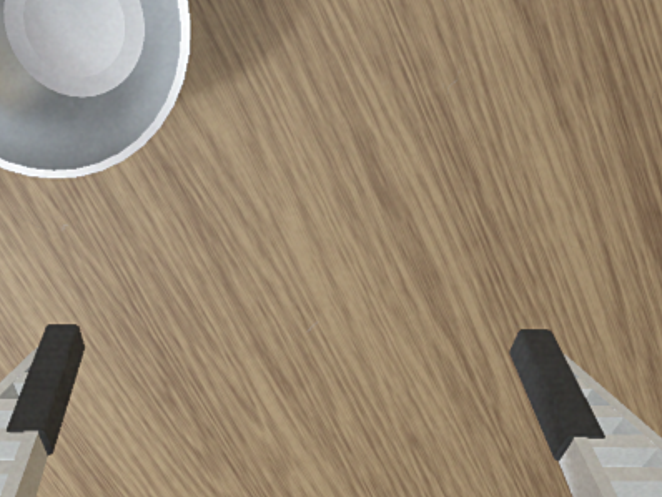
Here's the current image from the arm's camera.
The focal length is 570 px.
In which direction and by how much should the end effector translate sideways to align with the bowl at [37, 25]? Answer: Approximately 10.4 cm to the left.
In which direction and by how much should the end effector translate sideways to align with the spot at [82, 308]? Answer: Approximately 10.0 cm to the left.
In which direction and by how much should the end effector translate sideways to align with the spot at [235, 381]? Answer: Approximately 2.2 cm to the left.
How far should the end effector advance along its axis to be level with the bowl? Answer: 15.0 cm along the approach axis.
